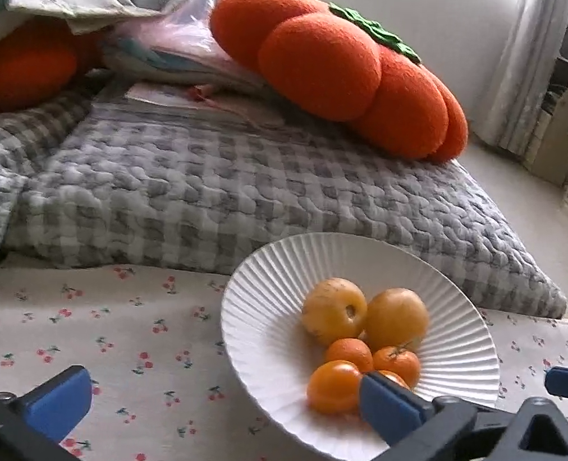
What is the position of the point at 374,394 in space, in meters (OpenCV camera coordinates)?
(0.029, 0.049, 0.119)

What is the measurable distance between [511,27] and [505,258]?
87.24 inches

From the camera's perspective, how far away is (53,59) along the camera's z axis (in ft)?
1.405

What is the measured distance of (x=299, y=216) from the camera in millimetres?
360

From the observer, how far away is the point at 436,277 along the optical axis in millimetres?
349

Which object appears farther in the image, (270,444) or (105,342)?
(105,342)

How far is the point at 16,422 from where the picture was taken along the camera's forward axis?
0.069m

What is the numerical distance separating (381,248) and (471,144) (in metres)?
2.109

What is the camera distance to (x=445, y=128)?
1.489ft

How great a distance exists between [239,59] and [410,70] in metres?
0.194

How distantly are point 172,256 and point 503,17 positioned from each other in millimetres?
2420

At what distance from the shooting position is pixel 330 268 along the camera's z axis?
349 mm

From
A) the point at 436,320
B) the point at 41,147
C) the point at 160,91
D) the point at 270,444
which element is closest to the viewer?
the point at 270,444

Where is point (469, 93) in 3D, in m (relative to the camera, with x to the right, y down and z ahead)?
(1.097, -0.810, 2.187)

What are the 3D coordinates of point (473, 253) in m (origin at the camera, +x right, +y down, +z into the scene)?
(0.193, 0.019, 0.391)

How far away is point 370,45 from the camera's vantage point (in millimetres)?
423

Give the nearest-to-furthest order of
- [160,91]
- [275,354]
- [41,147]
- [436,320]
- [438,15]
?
1. [275,354]
2. [436,320]
3. [41,147]
4. [160,91]
5. [438,15]

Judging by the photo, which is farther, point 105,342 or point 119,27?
point 119,27

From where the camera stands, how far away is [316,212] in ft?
1.202

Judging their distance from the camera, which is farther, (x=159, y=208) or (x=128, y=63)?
(x=128, y=63)

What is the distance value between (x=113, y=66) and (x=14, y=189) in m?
0.277

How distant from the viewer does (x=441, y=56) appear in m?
2.096

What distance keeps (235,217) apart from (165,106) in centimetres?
18.2
